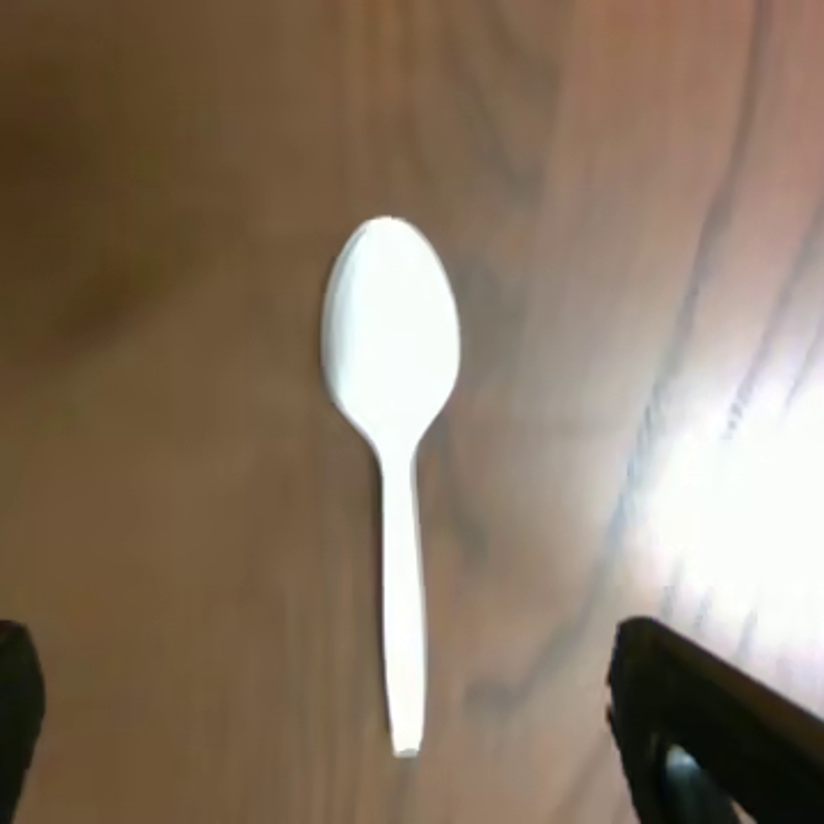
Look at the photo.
The approach depth from the fingertips to the white spoon handle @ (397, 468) is about 12.2 cm.
To grasp the white spoon handle, the jaws have to slide right.
